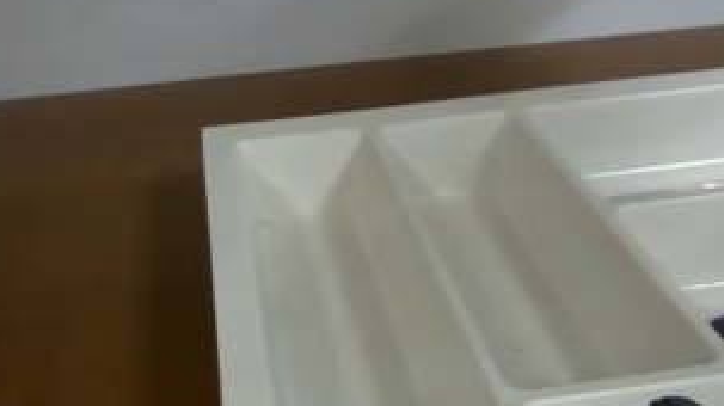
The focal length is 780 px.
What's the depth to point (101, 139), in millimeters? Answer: Roughly 525 millimeters.
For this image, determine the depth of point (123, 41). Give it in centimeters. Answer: Roughly 58.2 centimeters.
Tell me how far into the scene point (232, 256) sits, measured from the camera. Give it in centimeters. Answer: Roughly 33.2 centimeters.
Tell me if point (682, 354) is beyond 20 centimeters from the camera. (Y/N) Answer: Y.
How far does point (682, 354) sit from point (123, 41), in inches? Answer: Roughly 17.7 inches.
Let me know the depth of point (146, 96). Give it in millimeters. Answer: Roughly 585 millimeters.
